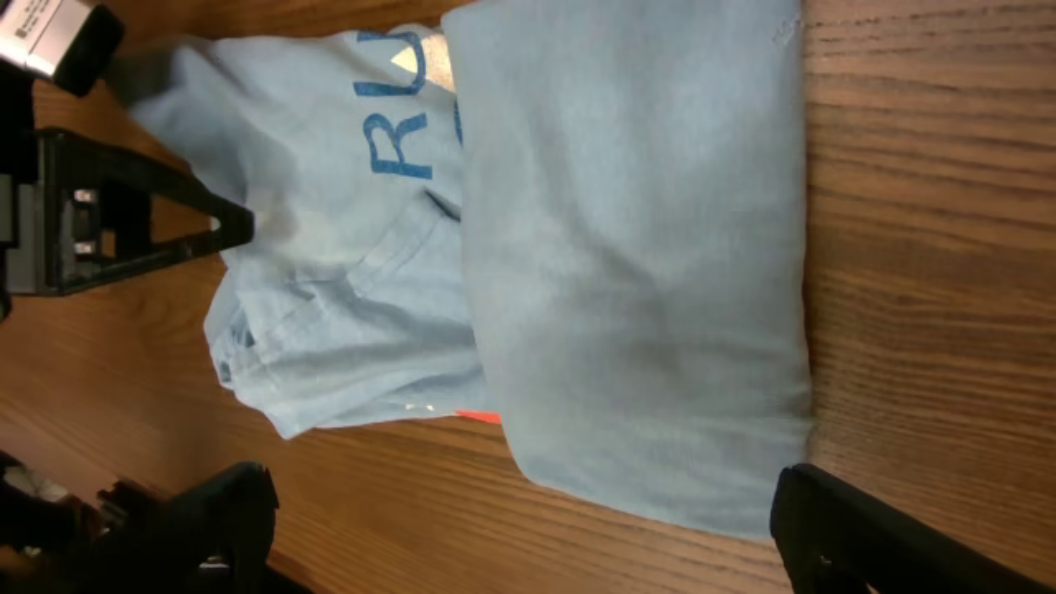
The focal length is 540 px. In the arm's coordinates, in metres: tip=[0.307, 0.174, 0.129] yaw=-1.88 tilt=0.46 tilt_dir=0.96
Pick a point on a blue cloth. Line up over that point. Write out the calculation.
Blue cloth: at (632, 96)
Spot straight below the gripper: (665, 300)
Offset right in the picture ≈ -0.016 m
Offset up in the picture ≈ 0.074 m
Picture right, in the arm's axes = (cos(yaw), sin(yaw)) = (cos(-1.88), sin(-1.88)) = (-0.304, -0.953)
Picture up, in the arm's axes = (-sin(yaw), cos(yaw)) = (0.953, -0.304)
Move = offset right · picture right + offset up · picture up = -0.016 · (-0.304, -0.953) + 0.074 · (0.953, -0.304) = (0.075, -0.007) m
Goal = tip + move = (0.307, 0.174) + (0.075, -0.007) = (0.382, 0.167) m
Distance to move = √(0.075² + (-0.007)²) = 0.075 m
Lined up before the move (within 0.02 m)? 0.075 ≥ 0.02, so no
